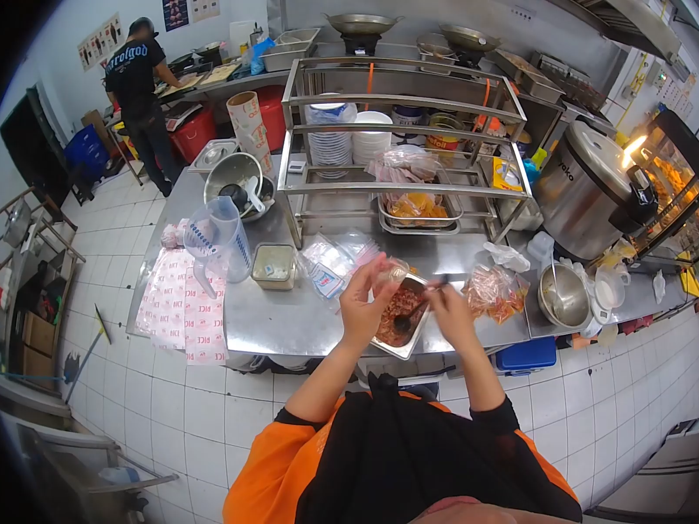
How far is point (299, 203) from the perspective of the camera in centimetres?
72.5

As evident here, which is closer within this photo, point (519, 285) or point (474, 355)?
point (474, 355)

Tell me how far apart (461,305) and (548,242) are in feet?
1.63

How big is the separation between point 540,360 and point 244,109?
1.37 metres

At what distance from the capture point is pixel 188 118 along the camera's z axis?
1.71 meters

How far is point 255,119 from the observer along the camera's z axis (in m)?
0.62

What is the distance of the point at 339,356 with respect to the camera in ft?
1.27

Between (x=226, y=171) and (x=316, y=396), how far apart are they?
643 mm

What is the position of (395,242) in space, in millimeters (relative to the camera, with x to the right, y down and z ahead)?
(139, -60, 801)

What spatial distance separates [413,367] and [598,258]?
0.93 metres

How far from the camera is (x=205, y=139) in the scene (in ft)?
5.91

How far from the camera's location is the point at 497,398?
363 millimetres

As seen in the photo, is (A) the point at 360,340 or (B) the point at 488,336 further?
(B) the point at 488,336

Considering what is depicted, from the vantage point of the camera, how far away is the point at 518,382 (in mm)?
1232

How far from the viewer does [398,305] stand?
1.962ft

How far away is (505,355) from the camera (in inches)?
34.72

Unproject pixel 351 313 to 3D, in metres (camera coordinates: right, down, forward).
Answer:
(0.002, 0.073, 0.378)

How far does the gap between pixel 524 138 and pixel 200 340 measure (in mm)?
2628

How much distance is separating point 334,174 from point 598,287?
3.142ft

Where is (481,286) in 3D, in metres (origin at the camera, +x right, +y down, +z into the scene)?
(0.331, 0.064, 0.614)

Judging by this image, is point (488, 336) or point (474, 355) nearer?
point (474, 355)
